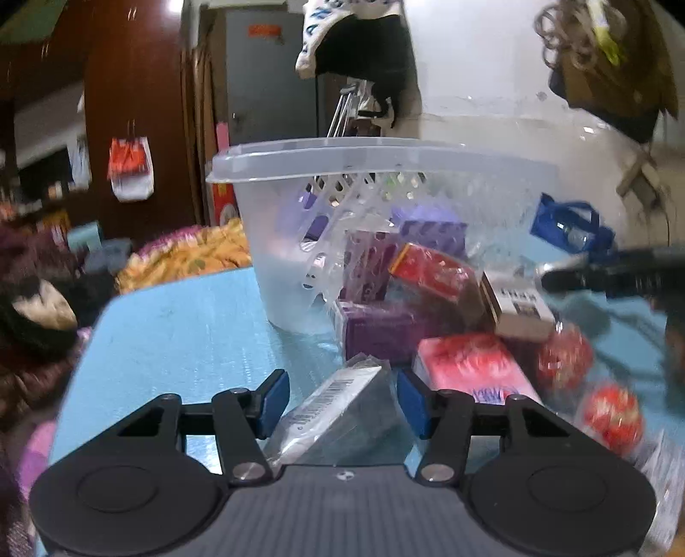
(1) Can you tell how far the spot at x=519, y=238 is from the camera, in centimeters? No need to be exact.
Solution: Maybe 25 centimeters.
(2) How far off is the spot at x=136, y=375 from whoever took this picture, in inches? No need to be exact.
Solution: Roughly 8 inches.
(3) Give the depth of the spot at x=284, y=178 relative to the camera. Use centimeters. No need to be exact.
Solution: It's 16 centimeters away.
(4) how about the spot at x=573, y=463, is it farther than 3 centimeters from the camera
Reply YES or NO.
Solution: YES
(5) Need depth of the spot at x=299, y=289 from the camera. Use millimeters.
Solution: I'd say 212 millimeters.
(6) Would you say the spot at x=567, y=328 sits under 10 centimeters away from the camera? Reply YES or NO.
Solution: NO
